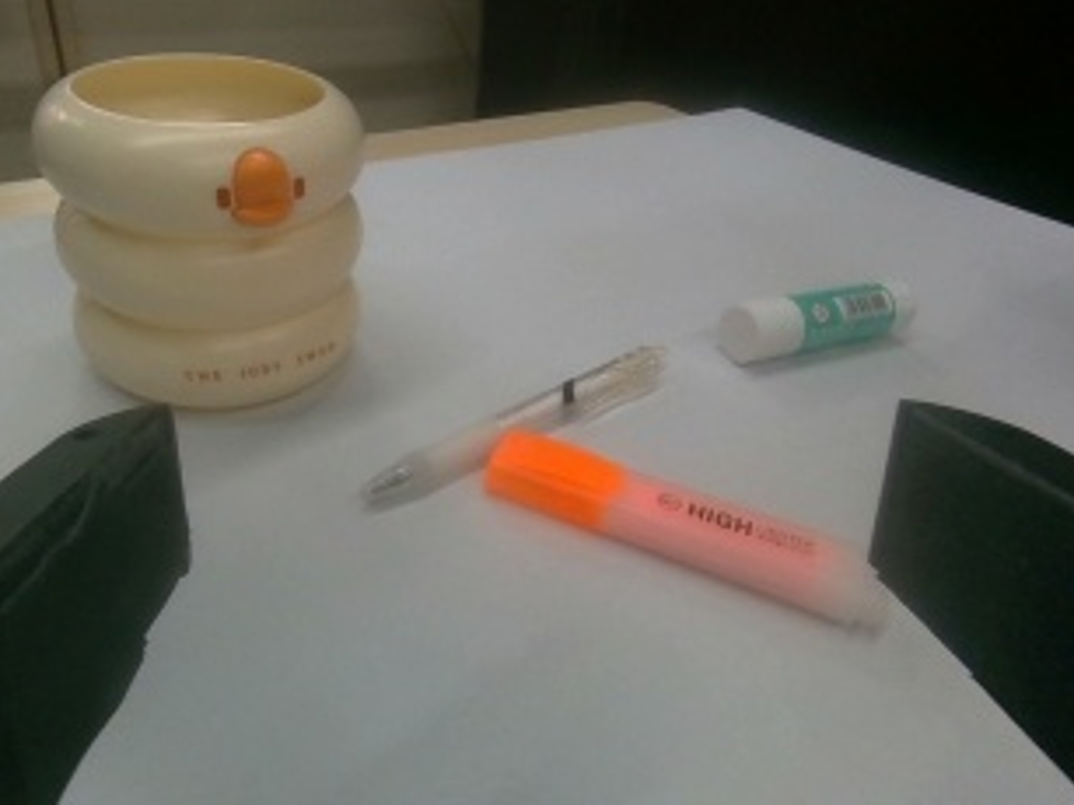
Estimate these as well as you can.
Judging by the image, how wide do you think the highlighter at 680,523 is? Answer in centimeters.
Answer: 2.3 centimeters, roughly.
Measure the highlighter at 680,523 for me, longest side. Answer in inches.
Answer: I make the highlighter at 680,523 about 4.7 inches.
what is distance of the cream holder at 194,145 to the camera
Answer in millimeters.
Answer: The camera is 211 millimeters from the cream holder at 194,145.
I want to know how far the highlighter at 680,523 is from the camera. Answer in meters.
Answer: The highlighter at 680,523 sits about 0.227 meters away.
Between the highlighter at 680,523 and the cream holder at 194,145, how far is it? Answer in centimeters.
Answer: Approximately 17.8 centimeters.
